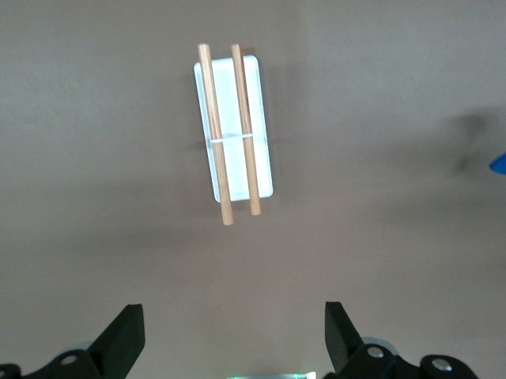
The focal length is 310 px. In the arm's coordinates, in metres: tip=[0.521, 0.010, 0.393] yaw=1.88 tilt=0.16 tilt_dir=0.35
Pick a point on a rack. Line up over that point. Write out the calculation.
Rack: pixel (233, 129)
Where the gripper would land: (247, 186)
Error right in the picture ≈ -0.022 m
Error up in the picture ≈ 0.079 m
Picture right, in the arm's axes = (cos(yaw), sin(yaw)) = (cos(1.88), sin(1.88)) = (-0.304, 0.953)
Picture up, in the arm's axes = (-sin(yaw), cos(yaw)) = (-0.953, -0.304)
Move = error right × picture right + error up × picture up = -0.022 × (-0.304, 0.953) + 0.079 × (-0.953, -0.304) = (-0.069, -0.045) m
Goal = tip + move = (0.521, 0.010) + (-0.069, -0.045) = (0.452, -0.035) m
Distance to move = √((-0.069)² + (-0.045)²) = 0.082 m
Lined up already (within 0.02 m)? 0.082 ≥ 0.02, so no
